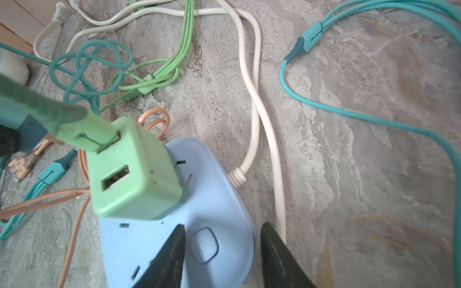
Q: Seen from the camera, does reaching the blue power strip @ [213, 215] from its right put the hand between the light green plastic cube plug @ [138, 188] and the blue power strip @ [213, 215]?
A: no
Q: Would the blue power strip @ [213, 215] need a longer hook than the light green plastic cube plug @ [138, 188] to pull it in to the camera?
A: yes
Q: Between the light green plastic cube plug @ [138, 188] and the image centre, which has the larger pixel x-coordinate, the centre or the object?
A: the centre
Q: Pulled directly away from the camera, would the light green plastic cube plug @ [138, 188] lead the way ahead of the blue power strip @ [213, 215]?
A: no
